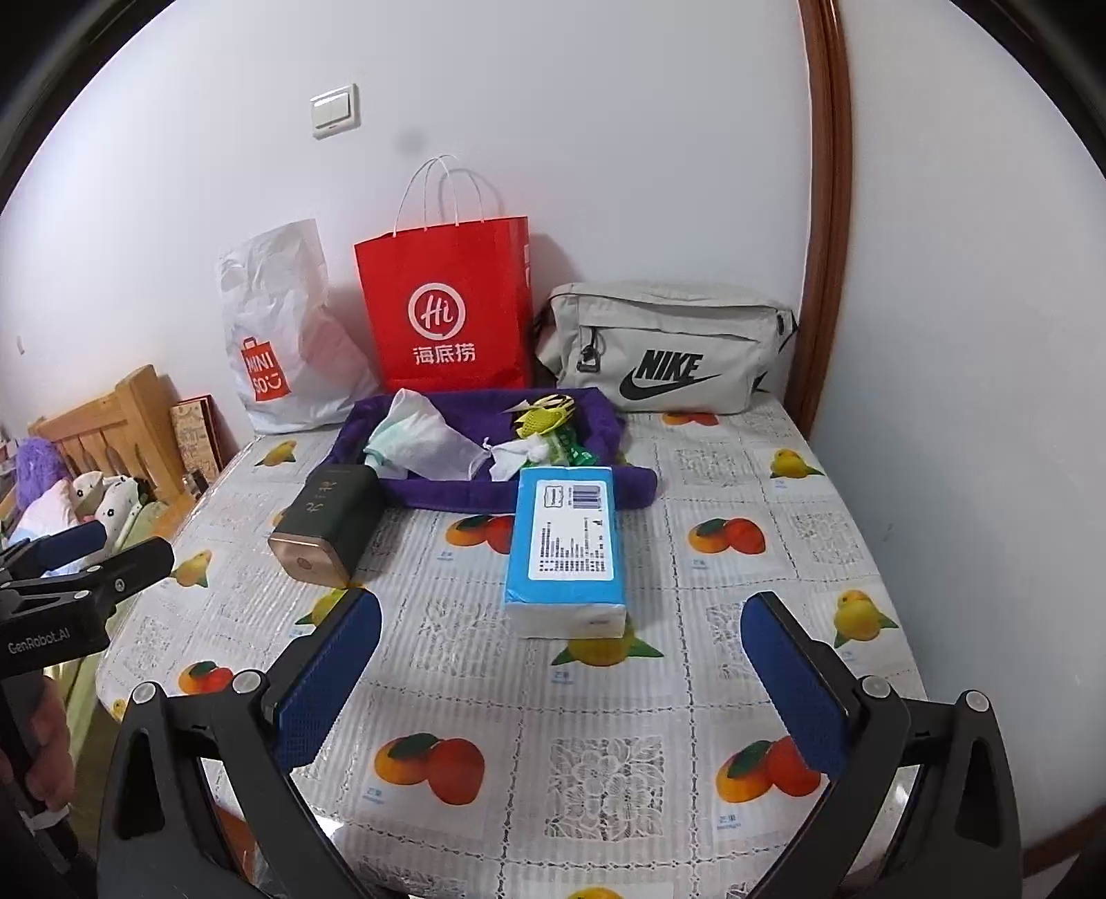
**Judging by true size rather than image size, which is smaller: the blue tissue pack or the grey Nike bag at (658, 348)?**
blue tissue pack

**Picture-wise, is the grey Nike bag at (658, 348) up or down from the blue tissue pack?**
up

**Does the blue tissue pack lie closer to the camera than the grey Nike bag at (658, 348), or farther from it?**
closer

